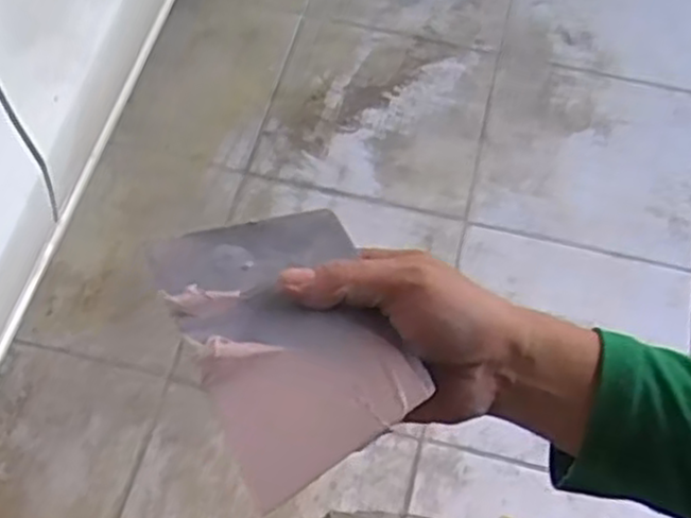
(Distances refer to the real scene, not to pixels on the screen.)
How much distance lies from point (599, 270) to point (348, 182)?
0.35 metres

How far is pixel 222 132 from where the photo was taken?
45.01 inches

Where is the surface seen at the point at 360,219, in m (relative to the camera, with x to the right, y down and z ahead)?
(0.020, -0.053, 1.074)

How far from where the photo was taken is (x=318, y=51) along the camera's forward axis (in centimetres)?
120.4

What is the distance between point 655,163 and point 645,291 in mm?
196

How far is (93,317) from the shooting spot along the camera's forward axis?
102.9 centimetres

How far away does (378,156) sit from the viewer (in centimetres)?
111.7

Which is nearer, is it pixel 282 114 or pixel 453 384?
pixel 453 384

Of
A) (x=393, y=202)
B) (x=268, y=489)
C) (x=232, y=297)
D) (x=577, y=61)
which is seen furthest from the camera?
(x=577, y=61)

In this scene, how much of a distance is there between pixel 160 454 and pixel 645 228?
2.203 feet

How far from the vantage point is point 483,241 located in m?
1.04

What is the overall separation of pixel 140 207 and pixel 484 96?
510 mm

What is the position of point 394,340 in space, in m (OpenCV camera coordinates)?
(0.024, 0.040, 0.396)

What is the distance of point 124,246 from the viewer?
1.07 m

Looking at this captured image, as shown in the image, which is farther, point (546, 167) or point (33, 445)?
point (546, 167)

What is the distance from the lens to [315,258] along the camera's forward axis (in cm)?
41.4

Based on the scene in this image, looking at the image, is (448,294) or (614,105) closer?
(448,294)

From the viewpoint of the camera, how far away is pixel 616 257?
41.01 inches

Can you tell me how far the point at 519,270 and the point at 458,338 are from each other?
2.170 ft

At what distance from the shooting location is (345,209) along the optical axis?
107.8cm

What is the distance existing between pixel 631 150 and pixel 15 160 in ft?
2.77

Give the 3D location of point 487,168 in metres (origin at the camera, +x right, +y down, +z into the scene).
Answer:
(0.194, -0.124, 1.099)

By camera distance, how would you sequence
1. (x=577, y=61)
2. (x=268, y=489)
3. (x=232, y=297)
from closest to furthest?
(x=268, y=489)
(x=232, y=297)
(x=577, y=61)
